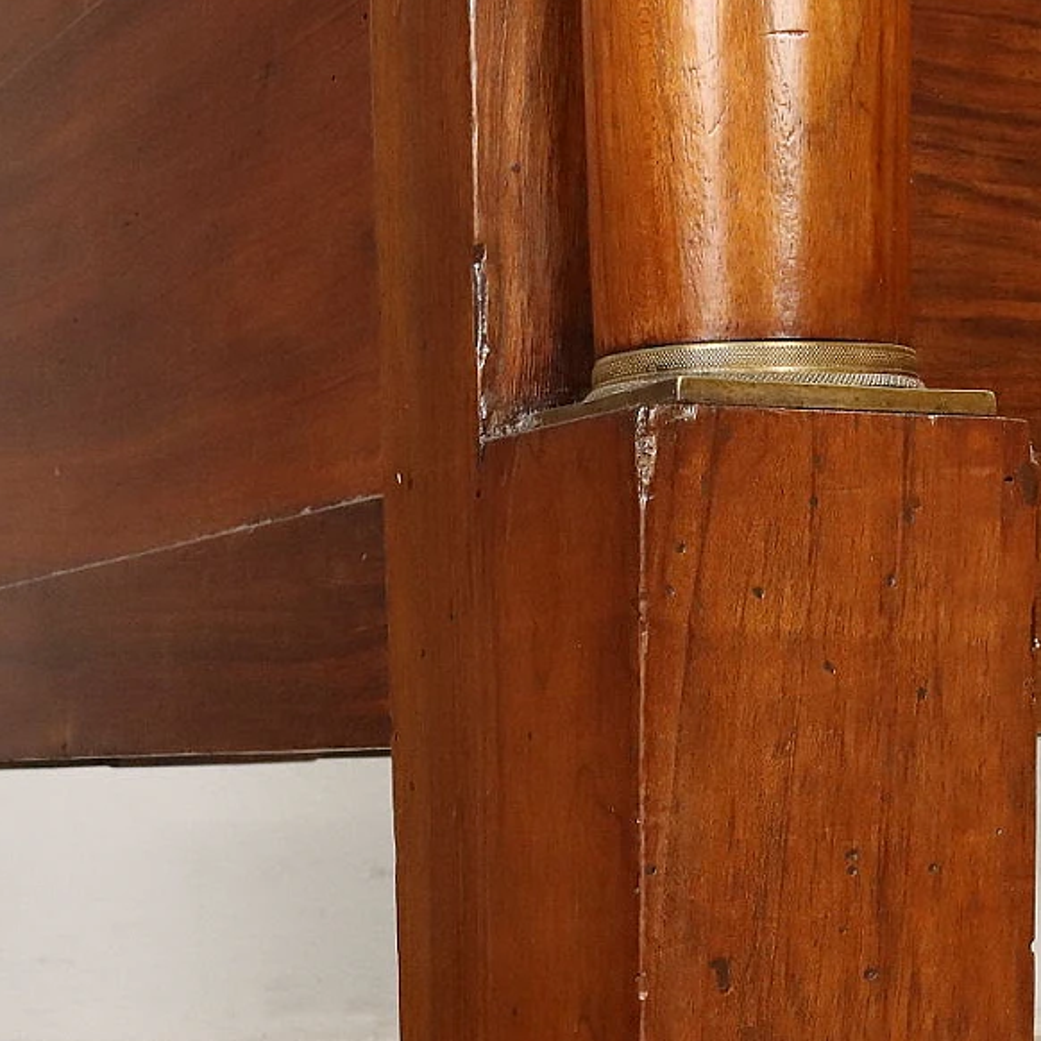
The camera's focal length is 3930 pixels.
The decorative brass band located at (777, 378) is at a depth of thirty inches.
In this image, the depth of the brass ring is roughly thirty inches.
From the surface at (185, 45) to the brass ring located at (762, 363) it is thirteen inches.
The offset in depth of the surface at (185, 45) relative to the surface at (959, 718) is ten inches.
The camera sees the surface at (1002, 362) at a depth of thirty-six inches.
Looking through the camera, the surface at (169, 444) is about forty-two inches away.
